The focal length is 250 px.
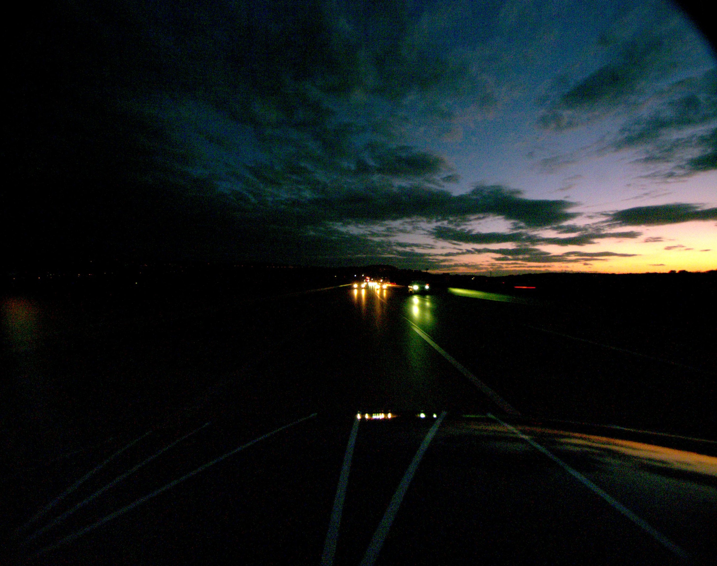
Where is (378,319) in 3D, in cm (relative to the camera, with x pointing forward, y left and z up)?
(1117, -80, -151)

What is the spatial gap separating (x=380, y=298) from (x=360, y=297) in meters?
3.35

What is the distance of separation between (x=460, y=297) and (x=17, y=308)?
4157 cm

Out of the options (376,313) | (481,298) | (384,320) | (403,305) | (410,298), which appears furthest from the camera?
(410,298)

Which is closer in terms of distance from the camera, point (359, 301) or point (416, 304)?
point (416, 304)

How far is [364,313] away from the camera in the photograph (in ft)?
43.4

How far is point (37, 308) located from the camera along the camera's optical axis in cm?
2376

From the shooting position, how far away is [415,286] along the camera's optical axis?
33330 mm

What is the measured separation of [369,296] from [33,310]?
1219 inches

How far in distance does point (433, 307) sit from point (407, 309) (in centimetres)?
188

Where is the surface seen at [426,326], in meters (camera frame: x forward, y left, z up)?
(9.14, -2.40, -1.48)

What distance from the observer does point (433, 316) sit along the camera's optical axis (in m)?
11.7

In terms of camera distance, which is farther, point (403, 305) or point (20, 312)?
point (20, 312)

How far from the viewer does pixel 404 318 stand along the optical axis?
11.1 meters

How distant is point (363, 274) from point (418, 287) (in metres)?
32.0

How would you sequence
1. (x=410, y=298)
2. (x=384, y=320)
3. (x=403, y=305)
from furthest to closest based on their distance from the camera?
(x=410, y=298) > (x=403, y=305) > (x=384, y=320)

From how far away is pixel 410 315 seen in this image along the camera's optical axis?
12179 millimetres

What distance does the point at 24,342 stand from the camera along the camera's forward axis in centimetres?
565

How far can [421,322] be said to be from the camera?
10.1 m

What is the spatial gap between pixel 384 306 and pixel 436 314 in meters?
4.65

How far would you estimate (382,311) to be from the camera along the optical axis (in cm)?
1417

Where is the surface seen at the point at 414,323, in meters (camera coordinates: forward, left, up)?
(9.90, -2.14, -1.47)
